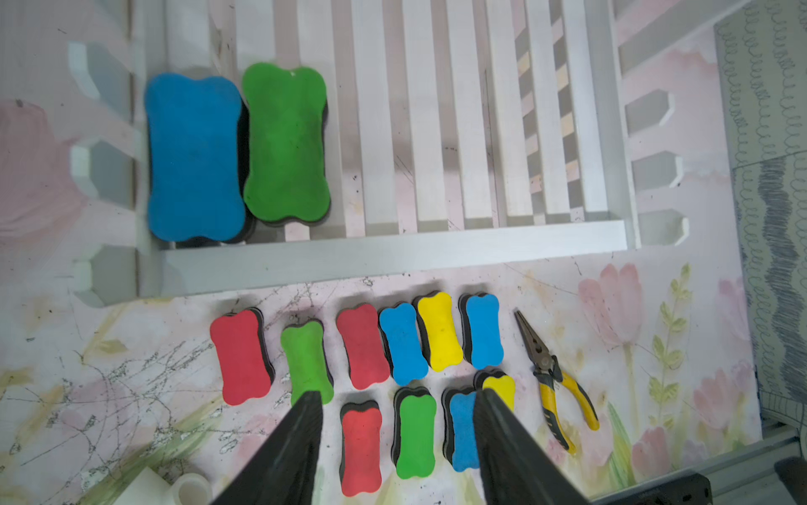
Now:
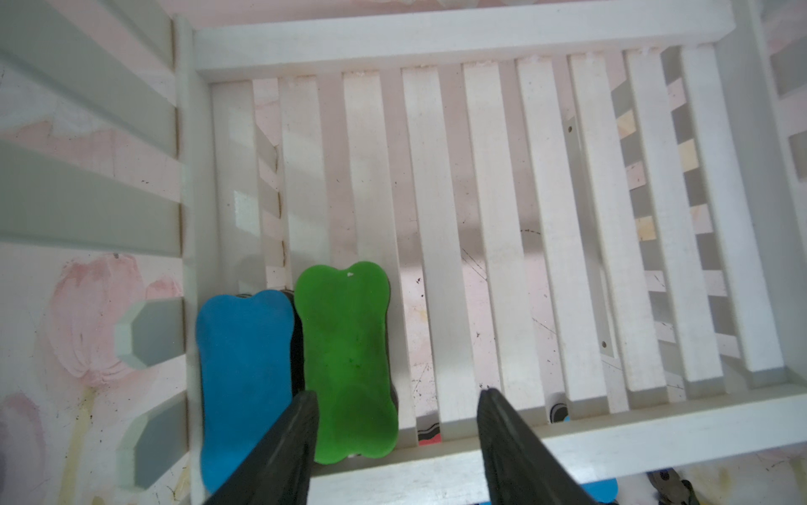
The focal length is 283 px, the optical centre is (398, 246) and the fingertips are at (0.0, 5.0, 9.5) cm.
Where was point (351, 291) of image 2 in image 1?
[293, 88]
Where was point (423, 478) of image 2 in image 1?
[349, 250]
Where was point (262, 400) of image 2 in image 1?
[209, 164]
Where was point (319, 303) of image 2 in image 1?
[264, 92]
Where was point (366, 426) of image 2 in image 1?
[302, 193]
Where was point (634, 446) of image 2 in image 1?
[506, 243]
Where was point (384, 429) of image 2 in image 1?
[317, 196]
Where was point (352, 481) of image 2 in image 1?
[291, 247]
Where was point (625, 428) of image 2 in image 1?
[501, 230]
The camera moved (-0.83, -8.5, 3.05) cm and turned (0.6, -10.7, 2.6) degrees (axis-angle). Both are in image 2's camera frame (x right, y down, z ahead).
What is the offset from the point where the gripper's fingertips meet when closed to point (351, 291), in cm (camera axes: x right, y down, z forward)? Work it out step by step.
In image 1: (293, 88)
Lens distortion: small, but non-square pixels can throw off triangulation
Depth ~ 11.4 cm
Right of the camera = (x - centre x) * depth / focal length = (351 - 398) * 11.4 / 283 = -1.9 cm
Down from the camera = (y - centre y) * depth / focal length = (291 - 246) * 11.4 / 283 = 1.8 cm
From the fingertips = (right, down, depth) - fingertips = (-1.9, 1.8, 11.4) - (0.0, 5.0, 9.5) = (-1.9, -3.2, 1.9) cm
Would the fingertips close on that exact spot? no
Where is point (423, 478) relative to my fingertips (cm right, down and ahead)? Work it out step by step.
In image 1: (349, 250)
Lens distortion: small
Without the rotation = (349, 250) rotated by (-0.6, 10.7, -2.6) degrees = (403, 254)
Parallax in y = 254 - 478 = -224 px
Pixels from centre = 254 - 246 = 8 px
Depth = (focal length * move down - pixels from centre * move ahead) / parallax = (283 * (-8.5) - 8 * 3.05) / (-224) = (-2405.5 - 24.4) / (-224) = -2429.9 / (-224) = 10.8 cm
Right of the camera ~ 1.0 cm
Down from the camera ~ 8.3 cm
From the fingertips = (right, down, depth) - fingertips = (1.0, 8.3, 10.8) - (0.0, 5.0, 9.5) = (1.0, 3.3, 1.3) cm
Would the fingertips close on that exact spot? no
